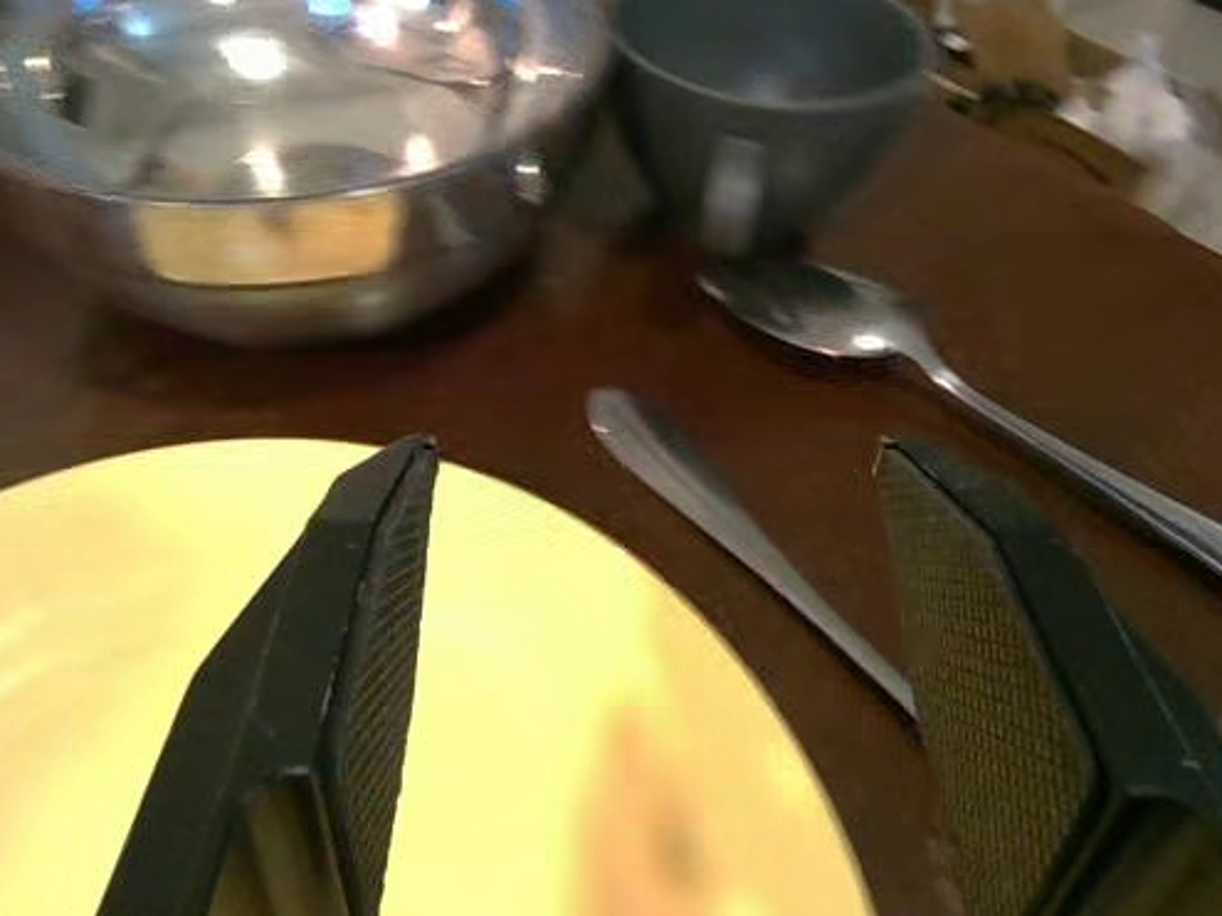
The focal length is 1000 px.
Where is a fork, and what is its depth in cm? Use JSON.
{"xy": [744, 537], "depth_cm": 21.3}
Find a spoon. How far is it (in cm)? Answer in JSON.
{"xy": [991, 413], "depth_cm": 24.0}
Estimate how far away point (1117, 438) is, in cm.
24.3
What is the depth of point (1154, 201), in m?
1.077
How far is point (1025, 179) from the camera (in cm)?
32.8
